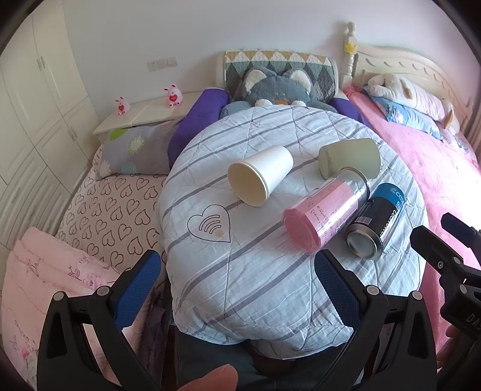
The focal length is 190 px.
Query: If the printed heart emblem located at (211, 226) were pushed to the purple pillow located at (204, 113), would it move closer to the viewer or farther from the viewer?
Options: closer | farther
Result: farther
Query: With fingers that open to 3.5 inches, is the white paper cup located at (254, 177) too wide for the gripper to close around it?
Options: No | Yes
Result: No
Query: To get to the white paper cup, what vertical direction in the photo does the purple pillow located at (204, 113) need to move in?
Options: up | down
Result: down
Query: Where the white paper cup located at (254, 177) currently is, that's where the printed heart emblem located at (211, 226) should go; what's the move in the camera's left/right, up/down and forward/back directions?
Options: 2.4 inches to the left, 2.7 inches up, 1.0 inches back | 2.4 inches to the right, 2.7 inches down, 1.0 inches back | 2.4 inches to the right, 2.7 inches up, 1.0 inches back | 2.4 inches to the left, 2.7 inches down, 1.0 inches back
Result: 2.4 inches to the right, 2.7 inches up, 1.0 inches back
